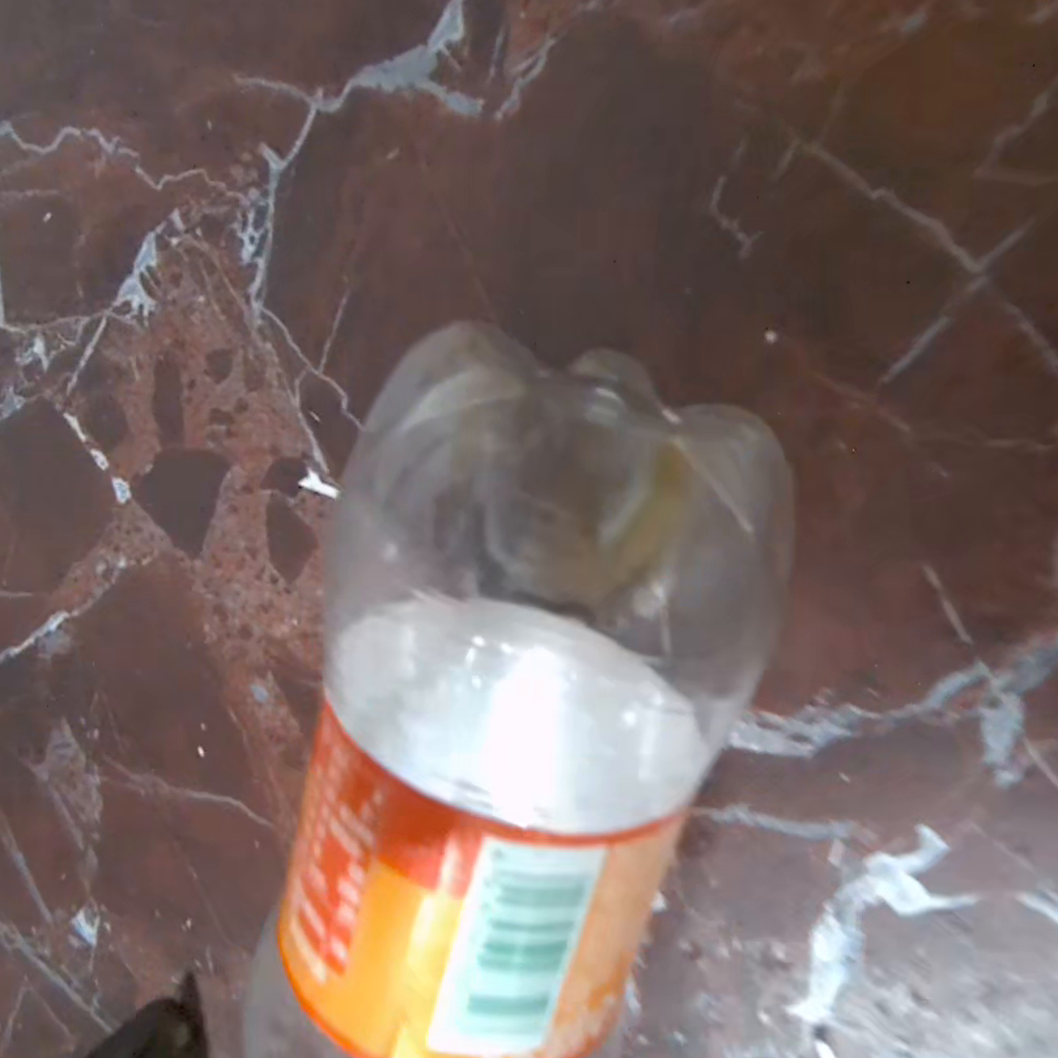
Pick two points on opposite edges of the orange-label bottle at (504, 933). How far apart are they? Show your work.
Real size ≈ 5.0 cm
Edge pixels: (291, 871), (631, 971)
Size in pixels = √((631 - 291)² + (971 - 871)²) = 354 px
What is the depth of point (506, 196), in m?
0.157
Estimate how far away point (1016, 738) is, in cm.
13.4
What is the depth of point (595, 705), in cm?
10.4
